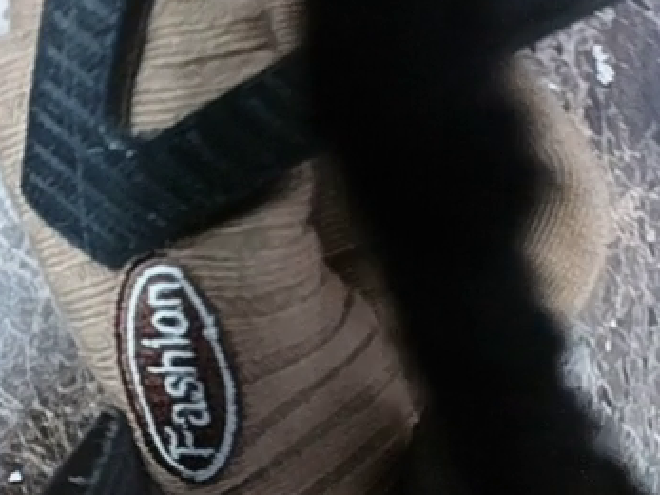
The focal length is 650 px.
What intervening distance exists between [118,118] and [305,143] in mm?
20

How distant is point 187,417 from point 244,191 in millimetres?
27

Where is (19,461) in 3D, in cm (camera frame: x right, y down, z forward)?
(-4.9, 3.5, 9.3)

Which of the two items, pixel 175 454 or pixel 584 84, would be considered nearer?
pixel 175 454

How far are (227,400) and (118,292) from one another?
1.8 cm

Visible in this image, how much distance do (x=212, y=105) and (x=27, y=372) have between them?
0.189 ft

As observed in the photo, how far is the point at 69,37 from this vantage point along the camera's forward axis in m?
0.059

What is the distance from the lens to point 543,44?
11.7 cm

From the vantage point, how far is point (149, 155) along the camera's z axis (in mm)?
64

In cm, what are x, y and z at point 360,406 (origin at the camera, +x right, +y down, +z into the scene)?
(0.4, 2.0, 8.2)

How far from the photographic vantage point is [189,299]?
0.070 m

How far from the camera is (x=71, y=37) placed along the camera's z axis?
5.9 cm

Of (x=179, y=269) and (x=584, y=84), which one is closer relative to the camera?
(x=179, y=269)

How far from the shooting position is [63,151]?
0.216 feet

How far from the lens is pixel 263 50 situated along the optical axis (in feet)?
0.201

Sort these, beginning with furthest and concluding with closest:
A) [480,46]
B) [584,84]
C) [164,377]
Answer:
[584,84] > [164,377] > [480,46]

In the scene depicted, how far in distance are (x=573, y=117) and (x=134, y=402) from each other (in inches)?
3.76

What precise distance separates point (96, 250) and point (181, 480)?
0.029 meters

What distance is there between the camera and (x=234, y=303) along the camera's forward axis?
7.1 cm

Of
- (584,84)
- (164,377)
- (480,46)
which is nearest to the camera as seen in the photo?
(480,46)

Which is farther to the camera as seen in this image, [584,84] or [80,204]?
[584,84]

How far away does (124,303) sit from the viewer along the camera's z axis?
0.235 ft

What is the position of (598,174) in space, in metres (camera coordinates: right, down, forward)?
(0.052, -0.014, 0.118)
